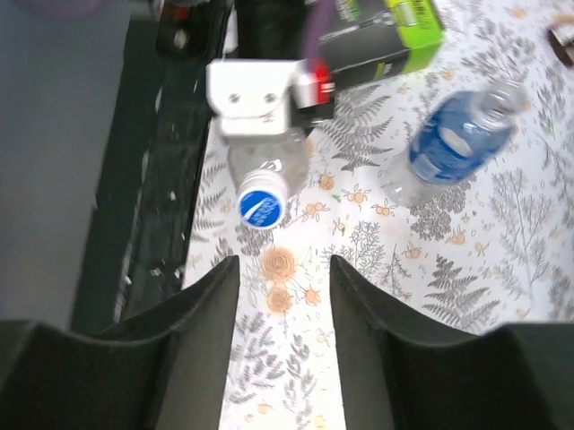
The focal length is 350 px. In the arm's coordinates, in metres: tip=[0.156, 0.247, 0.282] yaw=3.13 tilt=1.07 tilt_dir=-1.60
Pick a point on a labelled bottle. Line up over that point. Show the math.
Labelled bottle: at (270, 165)
Going straight down, the gripper lands at: (278, 281)
Gap right in the picture ≈ -0.008 m
Gap up in the picture ≈ 0.066 m
Picture right, in the arm's axes = (cos(yaw), sin(yaw)) = (cos(3.13), sin(3.13)) = (-1.000, 0.012)
Picture up, in the arm's axes = (-sin(yaw), cos(yaw)) = (-0.012, -1.000)
Move = gap right · picture right + gap up · picture up = -0.008 · (-1.000, 0.012) + 0.066 · (-0.012, -1.000) = (0.007, -0.066) m
Target = tip + move = (0.156, 0.247) + (0.007, -0.066) = (0.163, 0.181) m
Distance to move = √(0.007² + (-0.066)²) = 0.066 m
Lined up to begin with (within 0.02 m)? 0.066 ≥ 0.02, so no
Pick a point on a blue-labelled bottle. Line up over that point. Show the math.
Blue-labelled bottle: at (469, 129)
Going straight down, the gripper lands at: (278, 281)
Gap right in the picture ≈ 0.139 m
Gap up in the picture ≈ 0.108 m
Picture right, in the arm's axes = (cos(yaw), sin(yaw)) = (cos(3.13), sin(3.13)) = (-1.000, 0.012)
Picture up, in the arm's axes = (-sin(yaw), cos(yaw)) = (-0.012, -1.000)
Move = gap right · picture right + gap up · picture up = 0.139 · (-1.000, 0.012) + 0.108 · (-0.012, -1.000) = (-0.140, -0.106) m
Target = tip + move = (0.156, 0.247) + (-0.140, -0.106) = (0.016, 0.141) m
Distance to move = √((-0.140)² + (-0.106)²) = 0.176 m
Lined up to begin with (within 0.02 m)? 0.176 ≥ 0.02, so no
